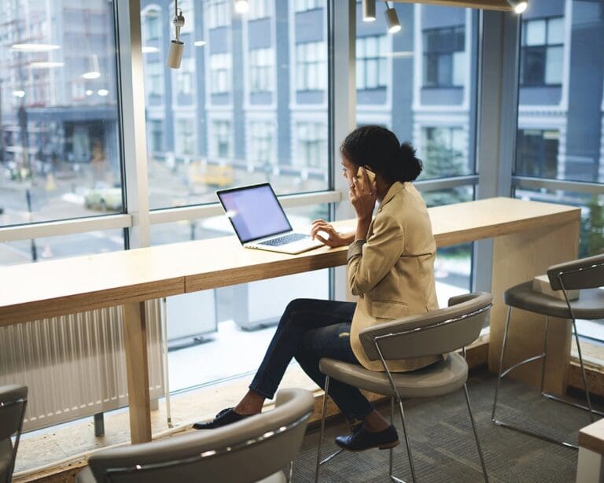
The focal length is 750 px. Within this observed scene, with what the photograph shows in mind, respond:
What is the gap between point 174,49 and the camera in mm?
2926

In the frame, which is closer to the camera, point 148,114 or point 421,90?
point 148,114

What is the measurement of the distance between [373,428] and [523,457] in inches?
31.6

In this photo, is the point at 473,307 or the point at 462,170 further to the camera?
the point at 462,170

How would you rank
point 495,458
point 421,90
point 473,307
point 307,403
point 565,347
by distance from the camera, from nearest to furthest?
point 307,403 < point 473,307 < point 495,458 < point 565,347 < point 421,90

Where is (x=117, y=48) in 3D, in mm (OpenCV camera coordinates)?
(-821, -859, 3320)

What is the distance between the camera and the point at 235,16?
3773 mm

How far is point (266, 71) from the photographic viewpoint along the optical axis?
393 cm

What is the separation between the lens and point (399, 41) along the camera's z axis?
14.6 feet

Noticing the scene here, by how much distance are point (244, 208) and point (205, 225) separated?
845mm

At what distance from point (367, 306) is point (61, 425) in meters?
1.63

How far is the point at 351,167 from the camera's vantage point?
2660 mm

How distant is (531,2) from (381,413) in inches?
101

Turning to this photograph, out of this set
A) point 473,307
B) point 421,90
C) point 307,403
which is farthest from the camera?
point 421,90

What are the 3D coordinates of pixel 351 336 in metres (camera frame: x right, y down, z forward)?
(0.17, 0.33, 2.57)

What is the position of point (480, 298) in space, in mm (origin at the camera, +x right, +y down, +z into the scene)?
(570, 183, 2389)

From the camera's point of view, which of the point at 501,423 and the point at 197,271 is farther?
the point at 501,423

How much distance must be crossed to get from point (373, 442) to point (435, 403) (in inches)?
40.2

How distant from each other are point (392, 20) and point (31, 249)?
197 cm

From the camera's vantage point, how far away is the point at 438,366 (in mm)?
2535

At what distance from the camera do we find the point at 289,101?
4051mm

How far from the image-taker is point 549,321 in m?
3.80

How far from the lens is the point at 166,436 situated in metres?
3.06
